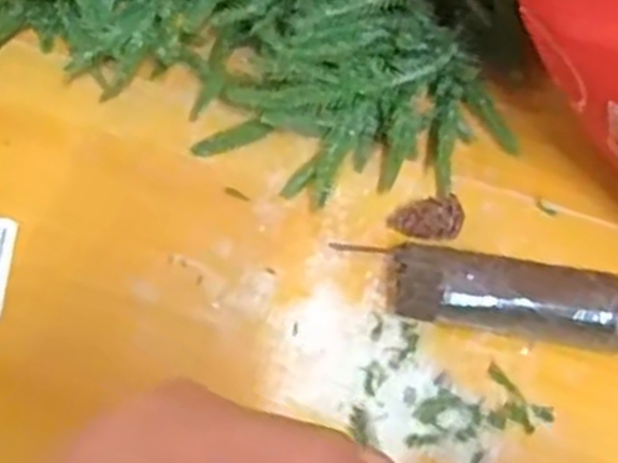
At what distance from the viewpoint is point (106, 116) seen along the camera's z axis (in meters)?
0.50

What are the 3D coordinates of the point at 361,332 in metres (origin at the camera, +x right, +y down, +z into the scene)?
(0.025, 0.049, 0.444)

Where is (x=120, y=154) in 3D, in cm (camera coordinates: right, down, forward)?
(-10.3, -4.2, 49.0)

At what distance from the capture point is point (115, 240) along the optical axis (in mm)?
459

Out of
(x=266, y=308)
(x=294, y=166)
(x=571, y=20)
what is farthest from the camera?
(x=294, y=166)

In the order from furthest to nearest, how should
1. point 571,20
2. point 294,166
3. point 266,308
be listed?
point 294,166
point 266,308
point 571,20

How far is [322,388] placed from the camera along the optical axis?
1.401 feet

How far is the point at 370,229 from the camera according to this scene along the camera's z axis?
479mm

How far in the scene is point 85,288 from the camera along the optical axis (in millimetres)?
445

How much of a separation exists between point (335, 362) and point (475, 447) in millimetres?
74

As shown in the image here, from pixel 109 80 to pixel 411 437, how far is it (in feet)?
0.83

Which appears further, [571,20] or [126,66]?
[126,66]

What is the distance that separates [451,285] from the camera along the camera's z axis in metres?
0.43

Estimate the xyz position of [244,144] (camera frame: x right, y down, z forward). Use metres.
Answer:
(-0.036, -0.048, 0.500)

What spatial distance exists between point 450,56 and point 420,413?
7.73 inches

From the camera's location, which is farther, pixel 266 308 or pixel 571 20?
pixel 266 308

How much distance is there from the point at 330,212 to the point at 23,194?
16.2cm

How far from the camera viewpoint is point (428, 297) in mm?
432

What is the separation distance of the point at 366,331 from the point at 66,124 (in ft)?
0.66

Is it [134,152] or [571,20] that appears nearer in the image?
[571,20]

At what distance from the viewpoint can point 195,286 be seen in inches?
17.78

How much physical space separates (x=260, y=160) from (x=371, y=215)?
0.07 m

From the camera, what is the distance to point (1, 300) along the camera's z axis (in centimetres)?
44.1
